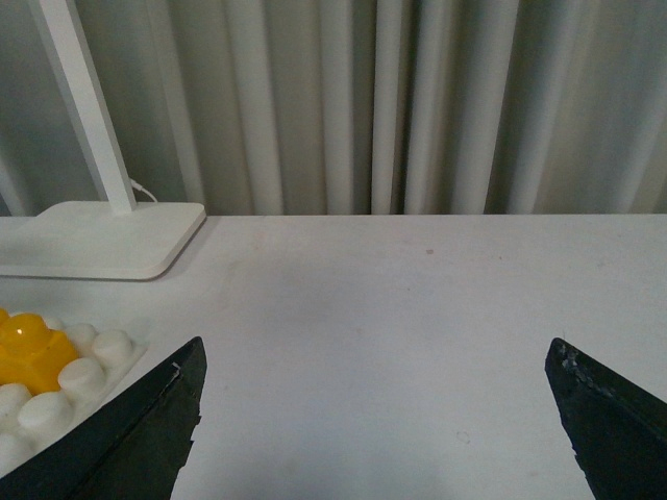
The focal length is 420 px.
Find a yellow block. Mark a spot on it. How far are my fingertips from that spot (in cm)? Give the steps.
Where the fingertips would meet: pixel (366, 348), depth ~ 10.0 cm
Yellow block: pixel (35, 351), depth ~ 27.8 cm
Ahead = object depth - fingertip depth = 27.8 - 10.0 = 17.8 cm
Right of the fingertips ~ -21.0 cm
Down from the fingertips ~ 4.3 cm
Total distance = sqrt(ahead**2 + right**2 + down**2) = sqrt(17.8**2 + (-21.0)**2 + 4.3**2) = 27.9 cm
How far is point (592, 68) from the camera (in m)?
0.49
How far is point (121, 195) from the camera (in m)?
0.52
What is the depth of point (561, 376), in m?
0.09
